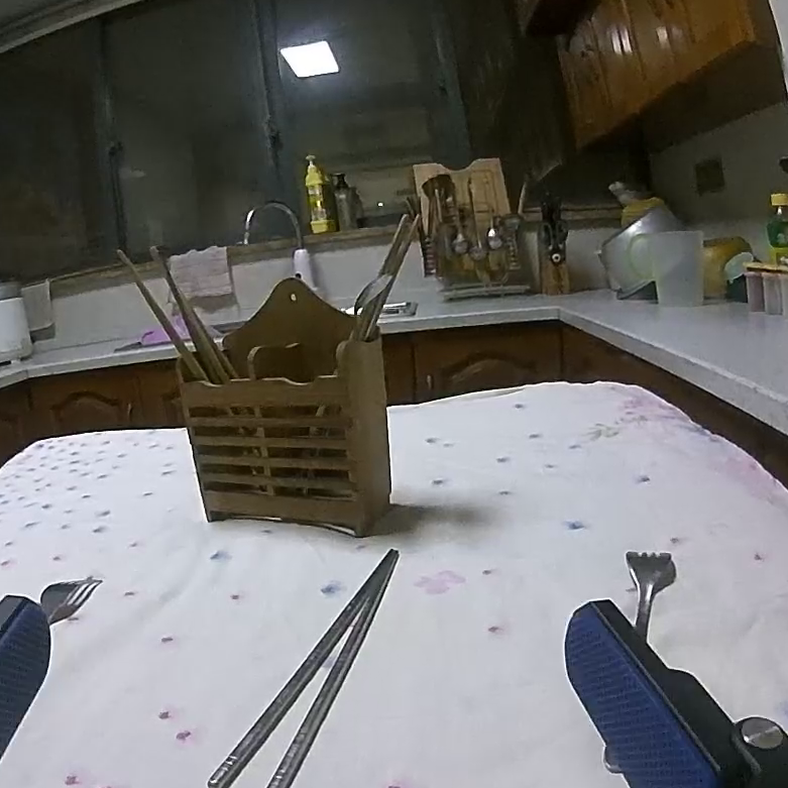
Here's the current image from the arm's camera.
**need width of the wooden slatted utensil holder**
15.7 centimeters

